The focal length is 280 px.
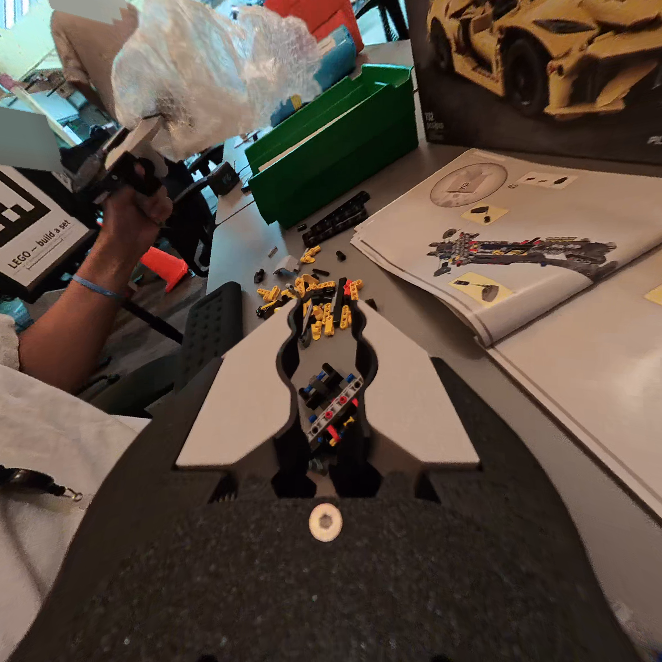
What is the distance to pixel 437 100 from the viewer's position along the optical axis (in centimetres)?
38.1

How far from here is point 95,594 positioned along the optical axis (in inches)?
1.72

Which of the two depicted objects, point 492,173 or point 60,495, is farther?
point 492,173

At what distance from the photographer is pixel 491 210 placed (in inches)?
11.63

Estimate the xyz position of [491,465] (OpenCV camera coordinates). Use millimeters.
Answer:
(36, 30, 62)

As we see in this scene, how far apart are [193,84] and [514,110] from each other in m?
0.370

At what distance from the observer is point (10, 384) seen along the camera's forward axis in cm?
27.2

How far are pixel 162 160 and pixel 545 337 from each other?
0.510 meters

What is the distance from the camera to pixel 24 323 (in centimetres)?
287.9

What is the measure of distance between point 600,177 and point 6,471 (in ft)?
1.838

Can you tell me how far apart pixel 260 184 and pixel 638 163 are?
1.419 feet

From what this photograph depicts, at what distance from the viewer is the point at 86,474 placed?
26.5 cm

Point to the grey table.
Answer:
[448, 358]

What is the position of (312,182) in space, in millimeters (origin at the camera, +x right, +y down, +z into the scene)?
(-30, -241, 451)

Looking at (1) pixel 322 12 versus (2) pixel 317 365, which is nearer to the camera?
(2) pixel 317 365

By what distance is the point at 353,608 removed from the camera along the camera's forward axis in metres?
0.040

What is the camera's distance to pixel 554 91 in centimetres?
26.6

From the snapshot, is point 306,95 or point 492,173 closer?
point 492,173
